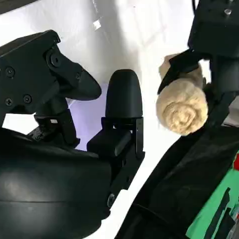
By my estimate, the towel at pixel (182, 111) is 22.2cm from the camera.
The distance between the lens and point (234, 44) is 19.6cm.
The camera sees point (198, 34) at a depth of 20.2cm.
Measured from the camera, point (185, 61) is 25.0cm away.
Of point (194, 37) and point (119, 66), the camera is closer to point (194, 37).
For point (186, 72) versus point (83, 127), the deeper object is point (83, 127).
A string stretched from point (186, 72) to point (234, 44) would measure 6.7cm.
A straight line from point (83, 127) to the towel at pixel (182, 111) would be 15.8cm long.
